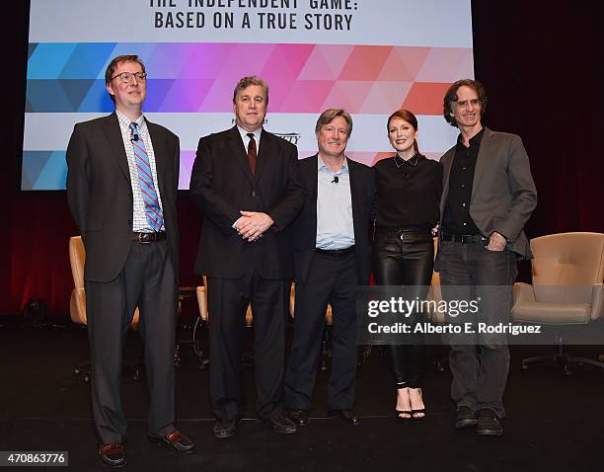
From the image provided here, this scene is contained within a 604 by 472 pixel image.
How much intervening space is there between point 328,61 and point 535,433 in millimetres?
3777

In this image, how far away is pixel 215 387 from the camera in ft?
8.57

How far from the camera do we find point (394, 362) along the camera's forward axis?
112 inches

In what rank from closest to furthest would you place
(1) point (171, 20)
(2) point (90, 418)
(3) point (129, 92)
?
(3) point (129, 92) < (2) point (90, 418) < (1) point (171, 20)

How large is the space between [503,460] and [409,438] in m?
0.44

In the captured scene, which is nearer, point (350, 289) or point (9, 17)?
point (350, 289)

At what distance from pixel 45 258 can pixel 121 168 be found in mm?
4438

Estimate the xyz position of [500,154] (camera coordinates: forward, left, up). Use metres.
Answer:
(2.78, -1.03, 0.42)

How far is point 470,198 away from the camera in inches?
110

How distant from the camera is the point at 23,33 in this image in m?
6.00

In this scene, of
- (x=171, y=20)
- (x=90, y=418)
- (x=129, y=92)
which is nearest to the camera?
(x=129, y=92)

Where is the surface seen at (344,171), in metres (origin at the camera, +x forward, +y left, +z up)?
(2.94, -0.23, 0.35)

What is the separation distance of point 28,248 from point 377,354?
4.22 meters

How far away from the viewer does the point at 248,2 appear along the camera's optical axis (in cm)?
518

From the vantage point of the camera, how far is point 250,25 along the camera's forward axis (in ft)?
17.0

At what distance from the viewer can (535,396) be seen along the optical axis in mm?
3303

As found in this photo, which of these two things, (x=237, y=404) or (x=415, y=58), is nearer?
(x=237, y=404)

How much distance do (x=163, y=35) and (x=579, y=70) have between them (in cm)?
461

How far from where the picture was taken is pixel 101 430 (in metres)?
2.31

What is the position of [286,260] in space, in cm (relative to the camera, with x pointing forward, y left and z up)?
(272, 8, -12)

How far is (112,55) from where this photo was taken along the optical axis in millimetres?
5086

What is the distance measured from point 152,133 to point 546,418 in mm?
2488

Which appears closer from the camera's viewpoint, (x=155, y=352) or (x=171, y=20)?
(x=155, y=352)
